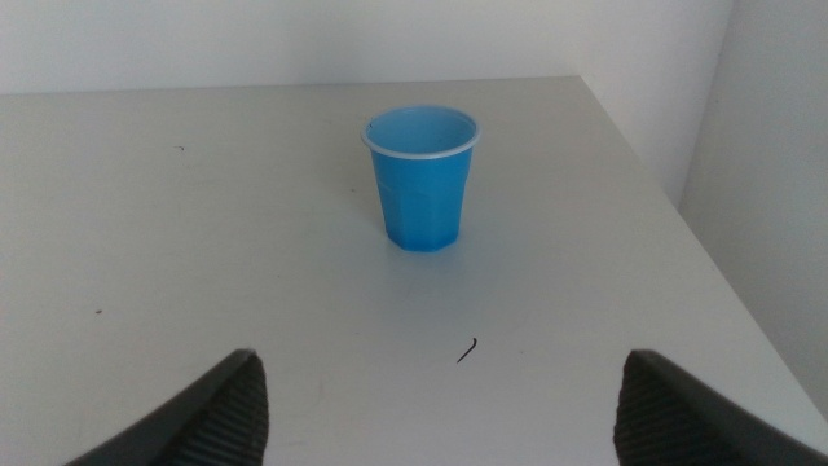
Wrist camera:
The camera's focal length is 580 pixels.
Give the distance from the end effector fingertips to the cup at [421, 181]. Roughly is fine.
23 cm
